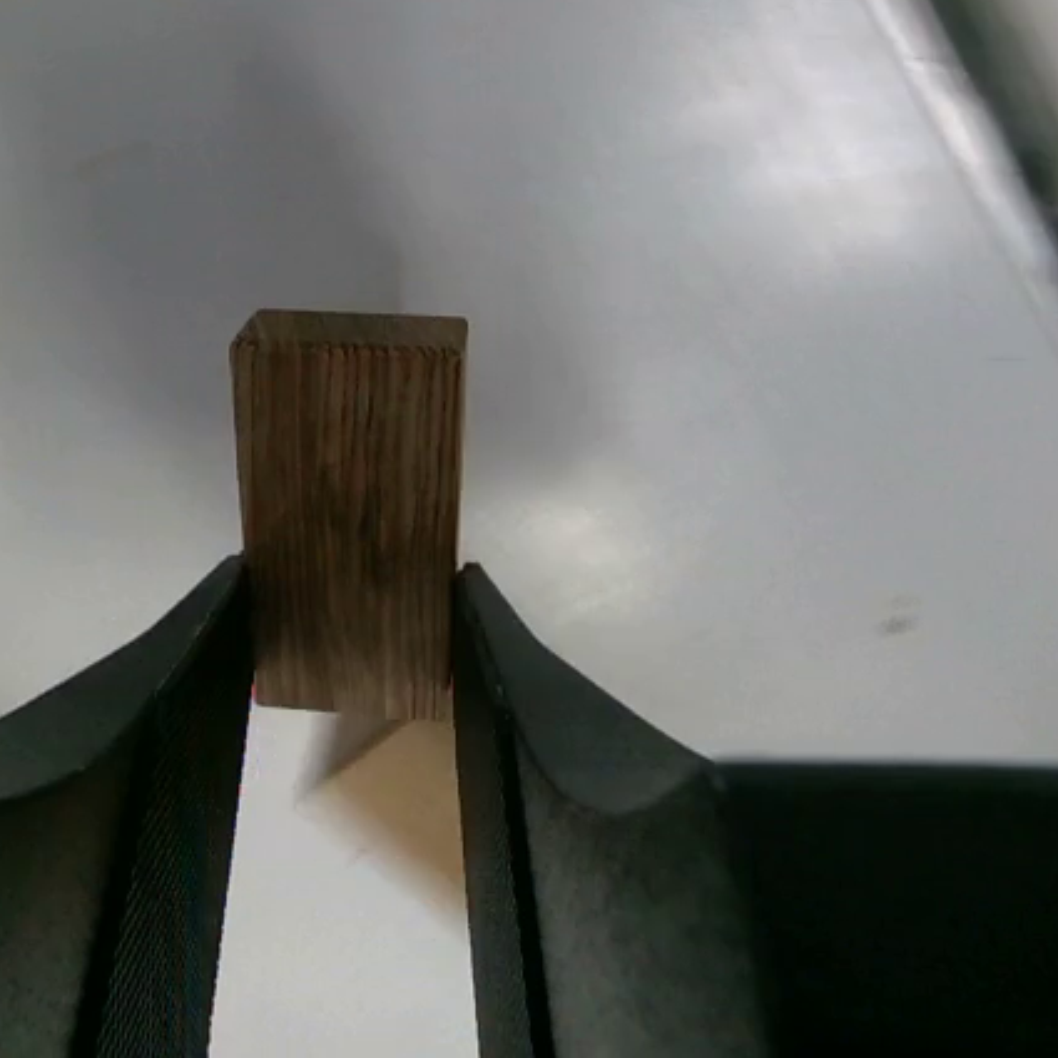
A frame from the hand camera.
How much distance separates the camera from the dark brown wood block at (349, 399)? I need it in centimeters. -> 12.2 cm
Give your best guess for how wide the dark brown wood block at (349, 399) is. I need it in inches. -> 1.1 in
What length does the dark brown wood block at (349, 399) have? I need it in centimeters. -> 5.7 cm
